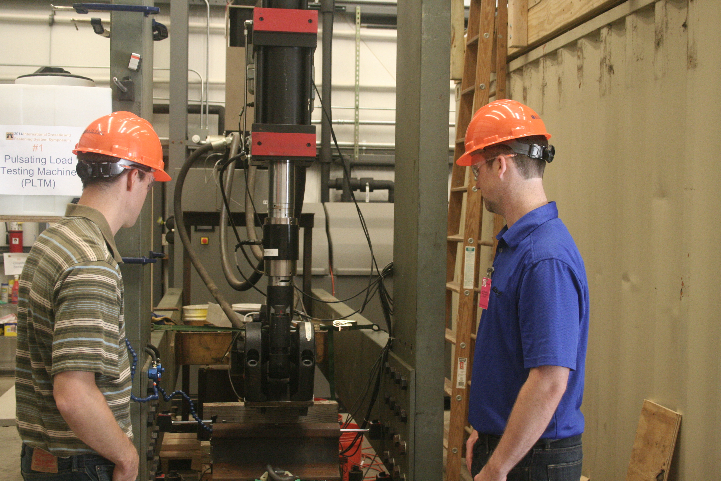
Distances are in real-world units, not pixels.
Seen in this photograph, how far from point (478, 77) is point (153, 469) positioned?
2.30 meters

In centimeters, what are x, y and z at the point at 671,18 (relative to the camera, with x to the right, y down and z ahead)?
(111, -80, 201)

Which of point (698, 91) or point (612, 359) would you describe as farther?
point (612, 359)

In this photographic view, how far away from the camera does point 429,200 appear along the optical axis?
73.8 inches

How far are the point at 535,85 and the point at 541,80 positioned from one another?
68mm

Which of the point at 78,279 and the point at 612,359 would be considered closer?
the point at 78,279

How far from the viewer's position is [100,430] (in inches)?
43.6

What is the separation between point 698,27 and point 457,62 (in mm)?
1768

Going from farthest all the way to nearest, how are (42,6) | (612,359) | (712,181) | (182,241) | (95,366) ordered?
(42,6) → (182,241) → (612,359) → (712,181) → (95,366)

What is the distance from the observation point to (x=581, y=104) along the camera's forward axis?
260 centimetres

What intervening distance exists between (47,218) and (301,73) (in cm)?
98

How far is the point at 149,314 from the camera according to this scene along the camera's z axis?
2059mm

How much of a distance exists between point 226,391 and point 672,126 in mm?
2700

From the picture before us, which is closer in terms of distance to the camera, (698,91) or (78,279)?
(78,279)

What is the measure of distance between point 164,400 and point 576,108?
2.26m

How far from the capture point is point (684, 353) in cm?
191

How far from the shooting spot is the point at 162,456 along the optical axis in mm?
2666

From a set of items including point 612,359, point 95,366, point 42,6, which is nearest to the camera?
point 95,366

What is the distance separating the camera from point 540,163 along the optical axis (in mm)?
1396

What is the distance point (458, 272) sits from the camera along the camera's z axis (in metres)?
3.88

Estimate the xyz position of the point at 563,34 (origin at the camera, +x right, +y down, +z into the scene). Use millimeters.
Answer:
(990, -1007, 2742)

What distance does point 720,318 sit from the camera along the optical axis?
177cm

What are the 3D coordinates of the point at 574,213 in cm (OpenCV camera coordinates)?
(100, -12, 262)
